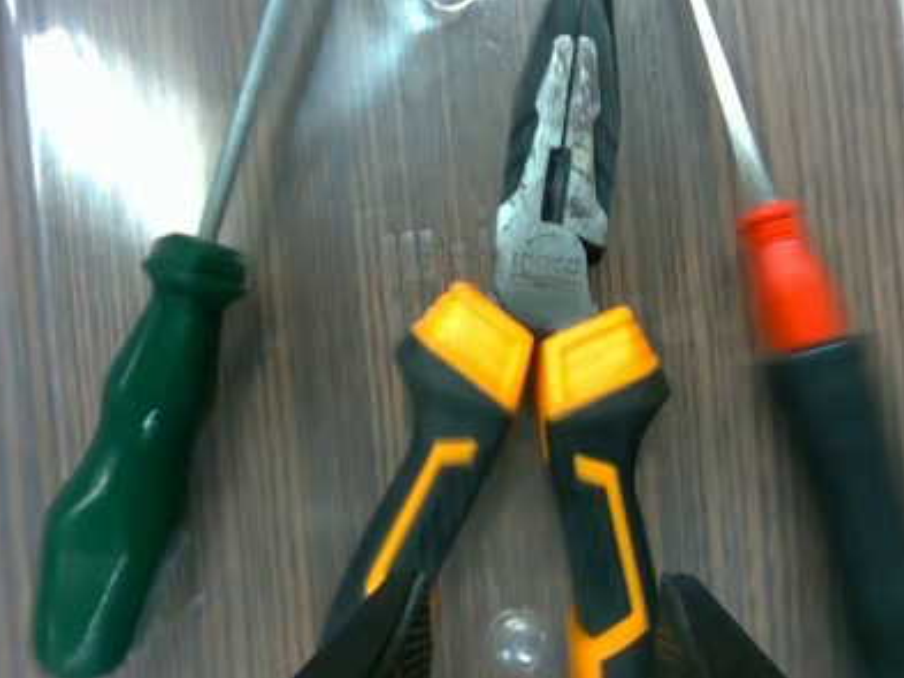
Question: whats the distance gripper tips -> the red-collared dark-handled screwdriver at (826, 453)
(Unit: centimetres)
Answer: Approximately 6.0 cm

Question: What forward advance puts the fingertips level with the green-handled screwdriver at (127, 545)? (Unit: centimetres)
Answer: Approximately 2.4 cm

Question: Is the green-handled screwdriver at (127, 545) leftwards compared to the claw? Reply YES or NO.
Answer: YES

